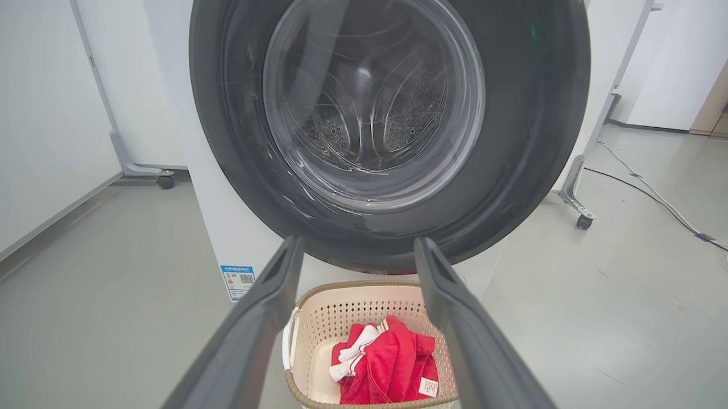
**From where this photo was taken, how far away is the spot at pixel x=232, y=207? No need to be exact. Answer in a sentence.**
From the viewpoint of this photo, the spot at pixel x=232, y=207 is 49cm away.

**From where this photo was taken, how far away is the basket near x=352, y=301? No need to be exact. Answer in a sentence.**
From the viewpoint of this photo, the basket near x=352, y=301 is 53cm away.

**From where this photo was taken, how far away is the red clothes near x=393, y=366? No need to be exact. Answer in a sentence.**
From the viewpoint of this photo, the red clothes near x=393, y=366 is 42cm away.

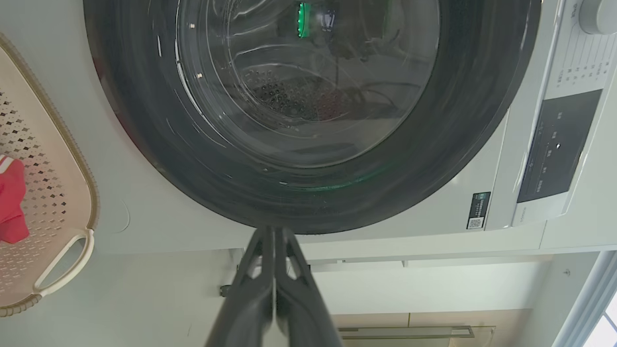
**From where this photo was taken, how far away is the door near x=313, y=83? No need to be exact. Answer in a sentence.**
From the viewpoint of this photo, the door near x=313, y=83 is 43cm away.

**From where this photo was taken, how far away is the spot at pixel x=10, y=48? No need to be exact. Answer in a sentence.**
From the viewpoint of this photo, the spot at pixel x=10, y=48 is 31cm away.

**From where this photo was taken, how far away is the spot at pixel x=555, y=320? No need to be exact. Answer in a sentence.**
From the viewpoint of this photo, the spot at pixel x=555, y=320 is 262cm away.

